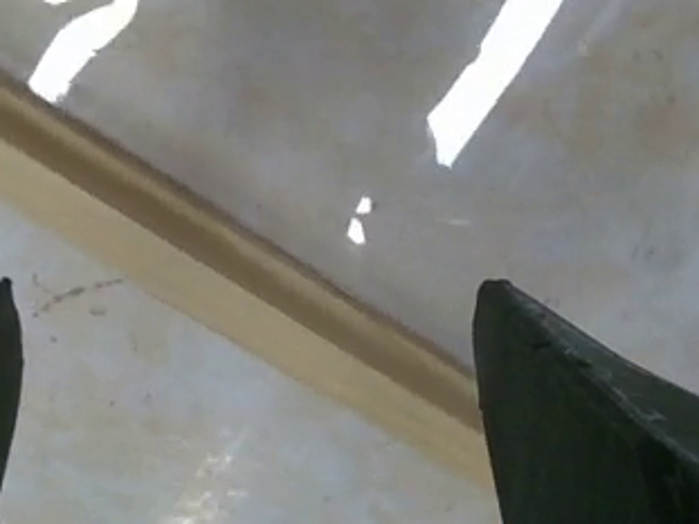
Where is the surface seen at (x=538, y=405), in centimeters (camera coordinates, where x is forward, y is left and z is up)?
(11.8, -2.2, -1.7)

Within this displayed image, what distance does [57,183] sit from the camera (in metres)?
0.235

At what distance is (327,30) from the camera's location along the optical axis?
0.217m

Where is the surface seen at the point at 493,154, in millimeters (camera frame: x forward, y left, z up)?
(233, -34, 26)

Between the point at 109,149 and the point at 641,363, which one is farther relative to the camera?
the point at 641,363

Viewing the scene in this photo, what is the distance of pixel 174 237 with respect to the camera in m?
0.242

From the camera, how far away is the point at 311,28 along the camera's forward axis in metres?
0.217

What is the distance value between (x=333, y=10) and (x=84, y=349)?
115 millimetres

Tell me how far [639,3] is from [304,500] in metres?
0.163

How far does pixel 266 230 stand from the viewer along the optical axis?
24.2cm

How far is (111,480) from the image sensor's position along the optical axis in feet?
0.931

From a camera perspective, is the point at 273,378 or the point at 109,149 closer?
the point at 109,149

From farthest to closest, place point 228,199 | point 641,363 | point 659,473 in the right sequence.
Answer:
point 641,363, point 228,199, point 659,473

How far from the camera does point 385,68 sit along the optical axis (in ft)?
0.728

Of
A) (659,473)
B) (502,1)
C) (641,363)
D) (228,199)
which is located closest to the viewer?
(659,473)

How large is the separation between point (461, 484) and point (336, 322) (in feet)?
0.210

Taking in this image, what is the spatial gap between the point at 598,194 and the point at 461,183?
0.108 ft

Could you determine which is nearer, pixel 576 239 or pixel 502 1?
pixel 502 1

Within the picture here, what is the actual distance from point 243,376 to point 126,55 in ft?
0.307

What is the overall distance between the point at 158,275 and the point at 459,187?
7.9 cm

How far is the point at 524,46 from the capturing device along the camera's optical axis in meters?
0.219

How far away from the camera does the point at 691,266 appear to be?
0.248 m

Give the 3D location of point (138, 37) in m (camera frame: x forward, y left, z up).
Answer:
(0.218, 0.049, 0.052)
